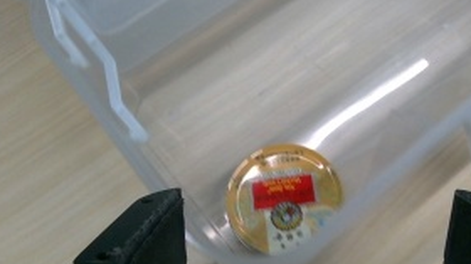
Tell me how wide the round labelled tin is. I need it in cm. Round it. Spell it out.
seven centimetres
